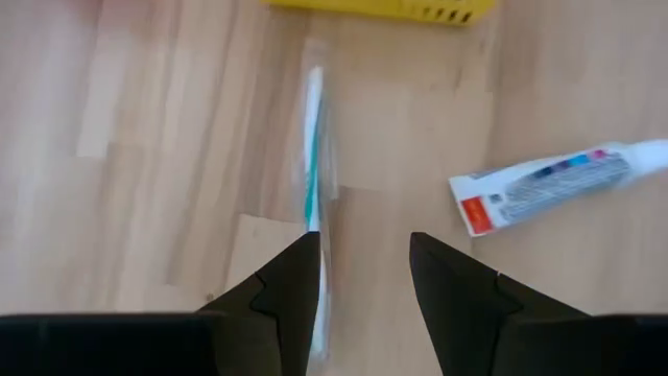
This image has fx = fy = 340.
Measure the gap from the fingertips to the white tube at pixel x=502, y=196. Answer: 9.6 cm
